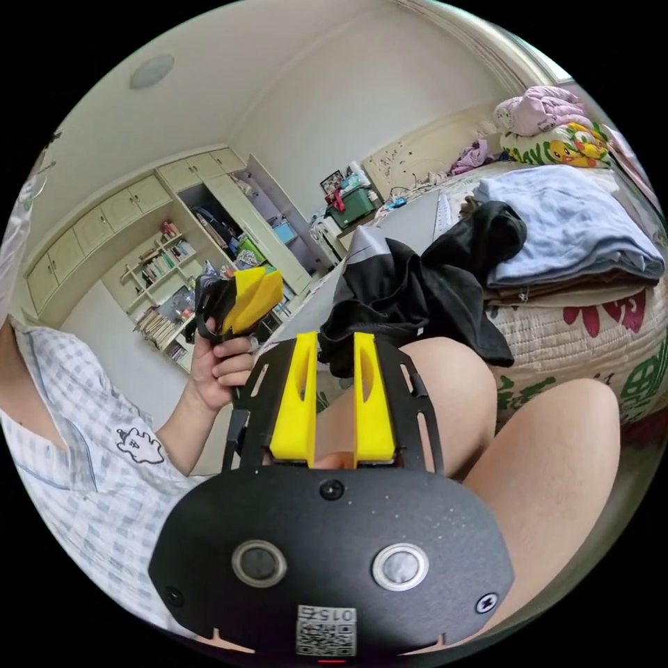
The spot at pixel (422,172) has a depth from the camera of 1.76 meters.
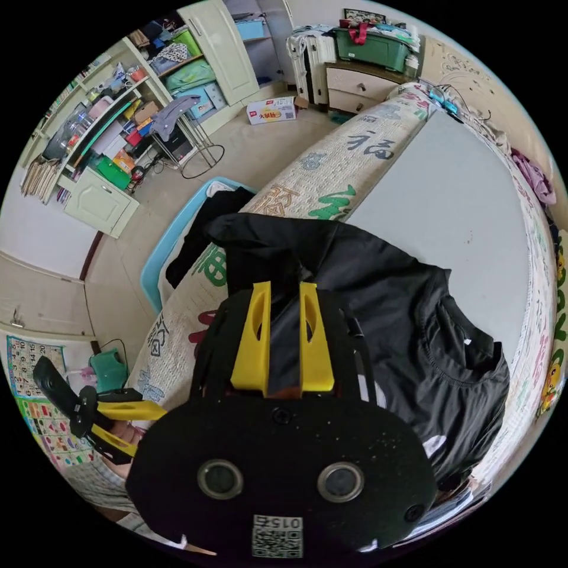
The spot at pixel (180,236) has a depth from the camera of 0.67 meters.
